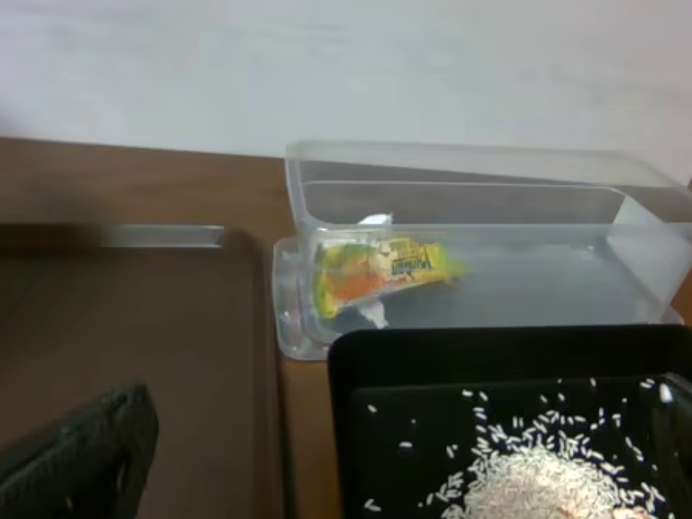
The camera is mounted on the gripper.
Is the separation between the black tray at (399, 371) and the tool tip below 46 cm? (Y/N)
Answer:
Y.
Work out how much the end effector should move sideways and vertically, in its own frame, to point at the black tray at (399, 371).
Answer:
0.3 cm right, 13.4 cm down.
